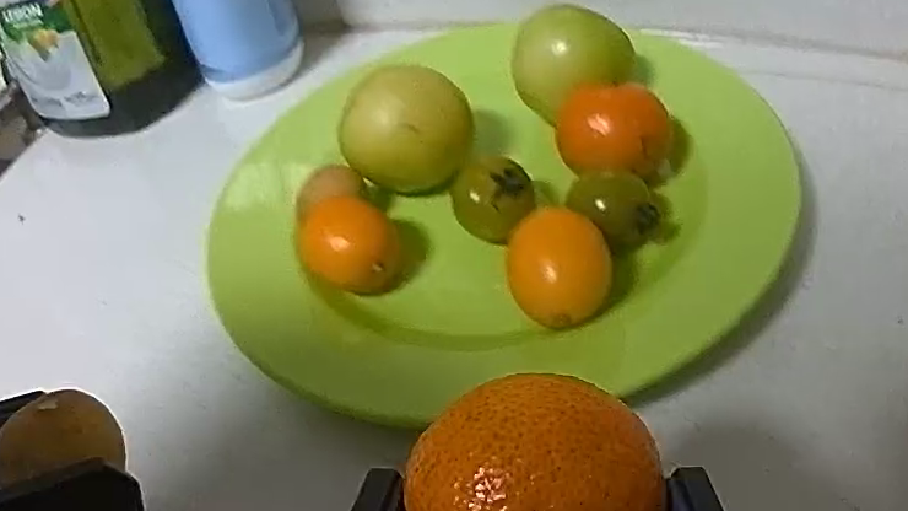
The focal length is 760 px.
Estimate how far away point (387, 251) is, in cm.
24.7
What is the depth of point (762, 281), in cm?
22.2
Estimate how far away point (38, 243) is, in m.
0.321
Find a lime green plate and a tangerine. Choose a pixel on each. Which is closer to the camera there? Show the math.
Lime green plate: at (390, 356), depth ≈ 23.0 cm
Tangerine: at (534, 494), depth ≈ 10.2 cm
Comparison: 10.2 < 23.0
Closer: tangerine
